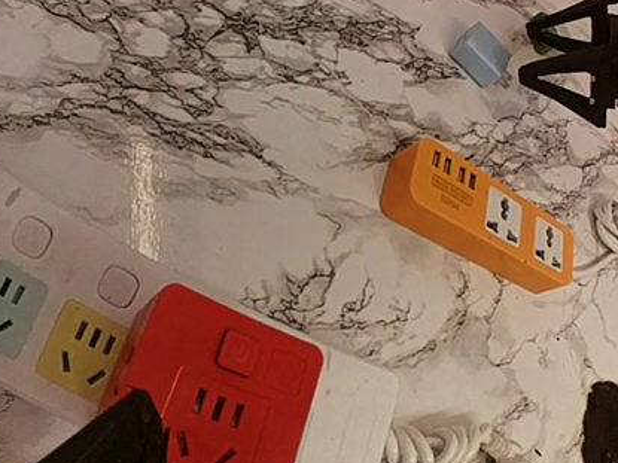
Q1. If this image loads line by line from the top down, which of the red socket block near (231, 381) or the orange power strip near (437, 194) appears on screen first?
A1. the orange power strip

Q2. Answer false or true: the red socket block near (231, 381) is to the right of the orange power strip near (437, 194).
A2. false

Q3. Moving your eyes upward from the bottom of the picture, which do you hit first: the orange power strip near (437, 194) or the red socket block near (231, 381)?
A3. the red socket block

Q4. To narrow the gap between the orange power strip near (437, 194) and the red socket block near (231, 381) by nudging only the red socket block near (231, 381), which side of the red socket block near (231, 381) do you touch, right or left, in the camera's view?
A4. left

